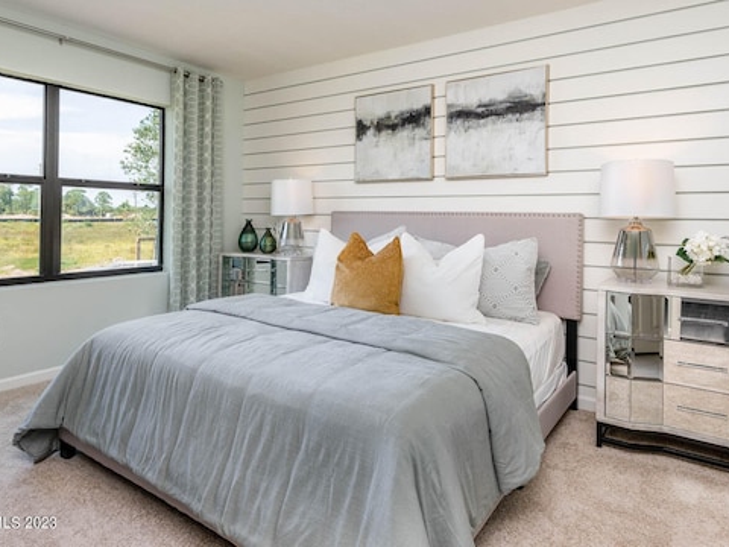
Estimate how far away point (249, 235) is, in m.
4.30
